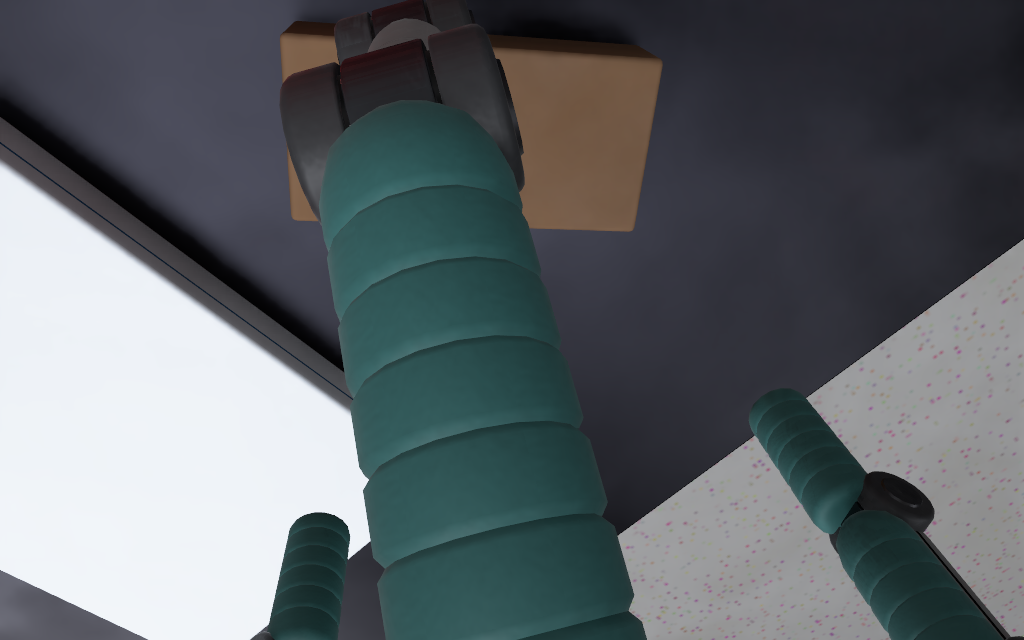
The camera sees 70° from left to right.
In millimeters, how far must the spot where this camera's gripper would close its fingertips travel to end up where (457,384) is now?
131

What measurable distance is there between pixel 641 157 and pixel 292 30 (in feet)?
0.390

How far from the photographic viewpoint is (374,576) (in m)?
0.372

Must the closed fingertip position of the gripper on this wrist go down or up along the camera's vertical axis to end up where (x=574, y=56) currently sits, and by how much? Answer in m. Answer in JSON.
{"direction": "up", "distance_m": 0.093}

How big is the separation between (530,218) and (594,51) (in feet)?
0.192

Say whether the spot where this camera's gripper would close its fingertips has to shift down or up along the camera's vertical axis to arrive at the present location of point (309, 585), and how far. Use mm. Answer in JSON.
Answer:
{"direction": "down", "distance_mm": 52}

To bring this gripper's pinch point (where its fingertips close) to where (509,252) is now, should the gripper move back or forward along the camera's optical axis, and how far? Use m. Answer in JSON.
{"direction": "back", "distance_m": 0.124}

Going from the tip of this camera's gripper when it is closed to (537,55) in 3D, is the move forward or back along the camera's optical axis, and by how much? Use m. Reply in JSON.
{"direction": "forward", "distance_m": 0.054}

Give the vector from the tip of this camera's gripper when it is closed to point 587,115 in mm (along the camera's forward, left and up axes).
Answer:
(65, -24, 77)

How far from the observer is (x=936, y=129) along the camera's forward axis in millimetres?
291

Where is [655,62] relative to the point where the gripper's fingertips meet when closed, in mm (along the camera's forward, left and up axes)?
(60, -46, 93)

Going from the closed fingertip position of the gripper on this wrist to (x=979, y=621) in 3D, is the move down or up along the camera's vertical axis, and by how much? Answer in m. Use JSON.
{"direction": "down", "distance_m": 0.043}

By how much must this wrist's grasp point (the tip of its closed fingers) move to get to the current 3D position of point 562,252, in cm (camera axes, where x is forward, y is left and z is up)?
(12.1, -2.0, 3.7)

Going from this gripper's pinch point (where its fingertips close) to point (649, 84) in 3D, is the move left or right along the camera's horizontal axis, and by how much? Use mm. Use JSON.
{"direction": "right", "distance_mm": 44}

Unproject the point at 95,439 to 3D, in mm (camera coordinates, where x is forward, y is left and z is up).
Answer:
(284, 161, -46)

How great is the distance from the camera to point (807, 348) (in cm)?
33.6

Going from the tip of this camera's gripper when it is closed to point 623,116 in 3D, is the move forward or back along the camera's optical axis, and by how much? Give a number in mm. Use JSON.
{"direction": "forward", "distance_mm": 67}

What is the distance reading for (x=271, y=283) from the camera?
0.288 m

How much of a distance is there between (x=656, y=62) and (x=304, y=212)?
0.411ft

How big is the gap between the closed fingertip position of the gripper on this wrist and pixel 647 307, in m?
0.151
